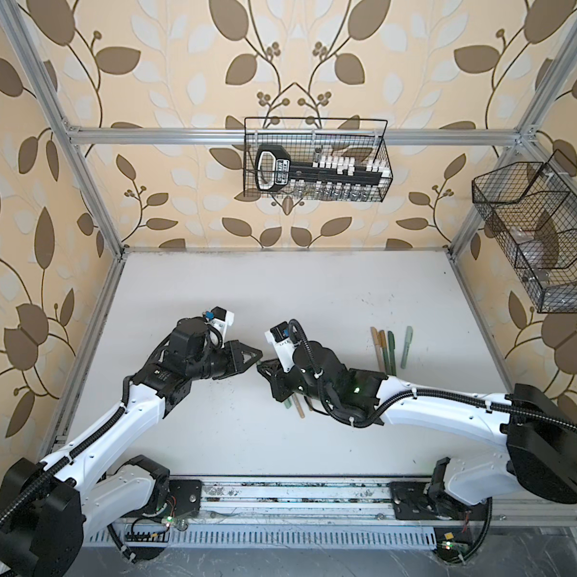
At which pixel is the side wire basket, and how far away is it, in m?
(573, 252), 0.743 m
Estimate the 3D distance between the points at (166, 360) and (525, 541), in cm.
79.0
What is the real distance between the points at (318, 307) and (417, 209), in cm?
45.3
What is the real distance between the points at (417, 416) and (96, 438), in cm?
45.5
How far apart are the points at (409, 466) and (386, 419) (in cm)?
34.6
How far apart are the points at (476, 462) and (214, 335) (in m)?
0.503
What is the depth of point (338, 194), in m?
0.908
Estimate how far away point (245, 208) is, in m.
1.148
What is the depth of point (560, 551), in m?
0.691
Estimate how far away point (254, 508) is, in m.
0.744
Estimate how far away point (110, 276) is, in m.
1.245
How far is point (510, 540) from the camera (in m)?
0.701
